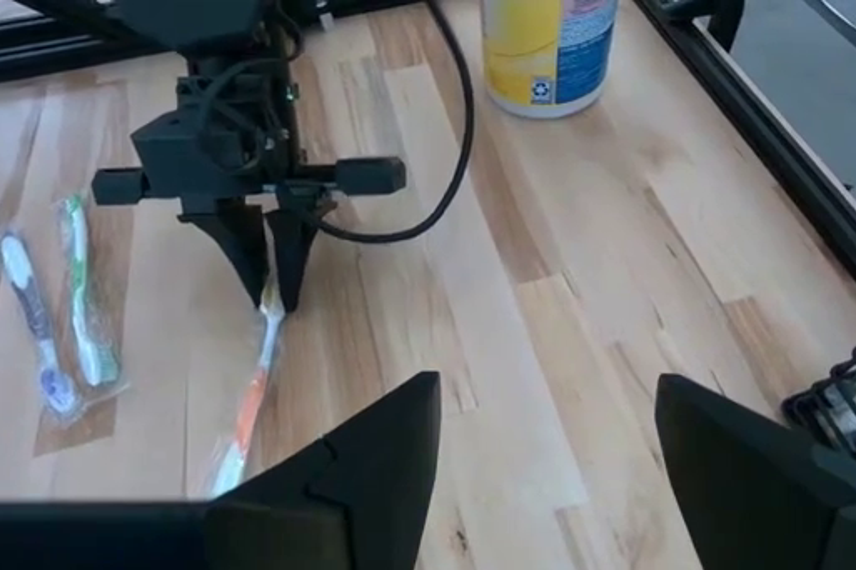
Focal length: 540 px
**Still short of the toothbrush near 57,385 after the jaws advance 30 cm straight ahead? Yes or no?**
no

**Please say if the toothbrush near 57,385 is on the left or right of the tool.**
left

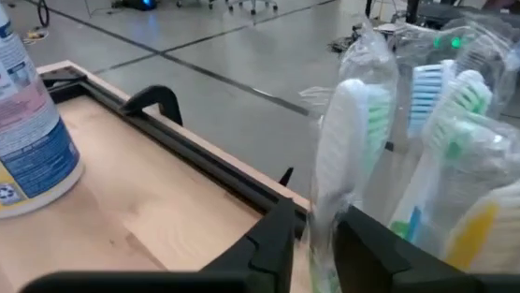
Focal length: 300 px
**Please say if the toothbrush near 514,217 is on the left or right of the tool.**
right

